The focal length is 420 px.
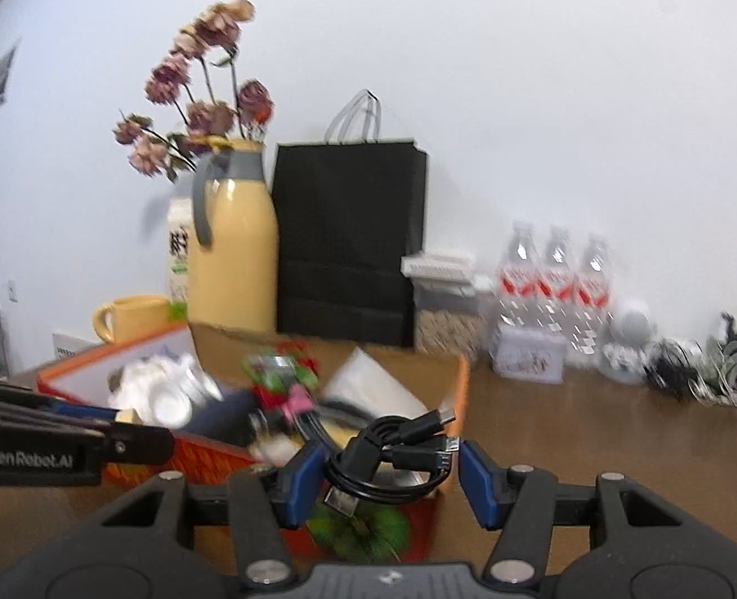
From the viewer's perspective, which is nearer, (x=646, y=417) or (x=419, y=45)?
(x=646, y=417)

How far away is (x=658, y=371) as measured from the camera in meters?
0.560

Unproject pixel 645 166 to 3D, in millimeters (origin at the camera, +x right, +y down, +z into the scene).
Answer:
(470, -247, 580)

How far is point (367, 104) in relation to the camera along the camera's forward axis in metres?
0.720

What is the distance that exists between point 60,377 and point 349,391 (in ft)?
0.852

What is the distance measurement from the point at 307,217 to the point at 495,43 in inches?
18.35

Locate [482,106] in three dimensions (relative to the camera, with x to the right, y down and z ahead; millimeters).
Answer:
(194, -345, 658)

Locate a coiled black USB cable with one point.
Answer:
[392, 454]

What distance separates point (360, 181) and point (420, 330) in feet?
0.816

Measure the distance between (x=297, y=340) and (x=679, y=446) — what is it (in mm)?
457

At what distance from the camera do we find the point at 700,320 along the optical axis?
57.7cm

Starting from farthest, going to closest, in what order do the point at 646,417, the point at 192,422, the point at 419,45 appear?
1. the point at 419,45
2. the point at 646,417
3. the point at 192,422

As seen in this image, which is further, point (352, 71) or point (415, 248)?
point (352, 71)

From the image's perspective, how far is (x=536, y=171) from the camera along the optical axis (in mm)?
647

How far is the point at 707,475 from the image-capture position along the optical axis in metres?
0.288

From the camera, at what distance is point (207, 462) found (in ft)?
0.695

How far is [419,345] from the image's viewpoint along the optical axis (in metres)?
0.623

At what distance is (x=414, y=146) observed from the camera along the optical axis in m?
0.586
